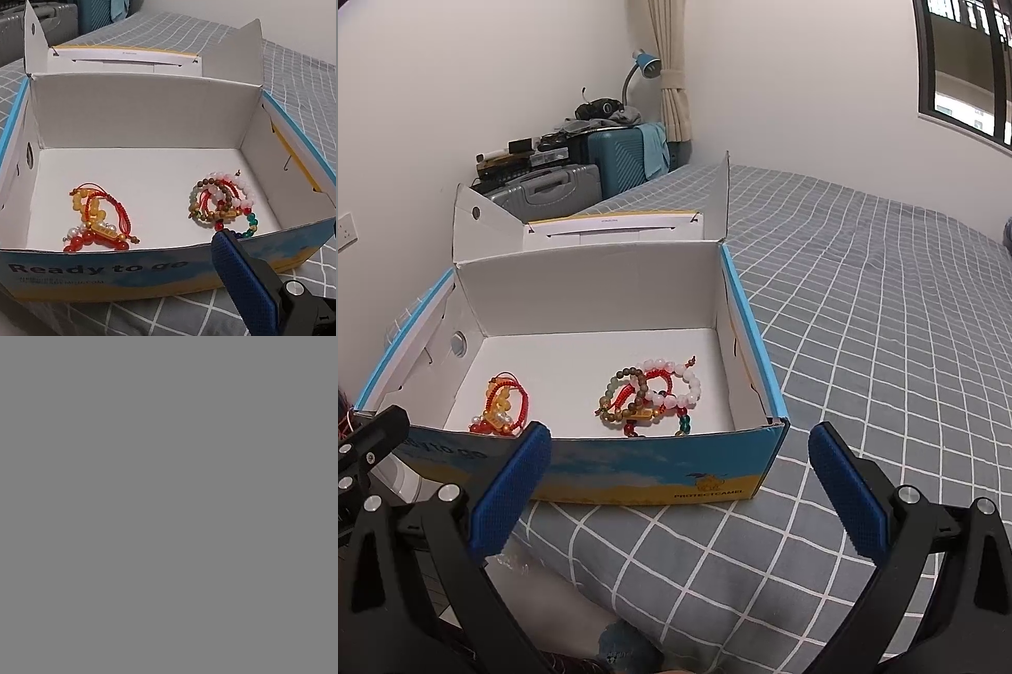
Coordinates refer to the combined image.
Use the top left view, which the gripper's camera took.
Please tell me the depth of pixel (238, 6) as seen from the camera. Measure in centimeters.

Depth: 113.2 centimeters.

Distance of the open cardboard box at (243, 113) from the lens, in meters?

Looks like 0.396 meters.

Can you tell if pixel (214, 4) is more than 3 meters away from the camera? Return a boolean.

False

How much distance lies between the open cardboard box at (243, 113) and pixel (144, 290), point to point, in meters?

The distance is about 0.296 meters.

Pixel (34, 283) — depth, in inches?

Pixel (34, 283) sits about 6.6 inches away.

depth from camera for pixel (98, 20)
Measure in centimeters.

Estimated at 101.6 centimeters.

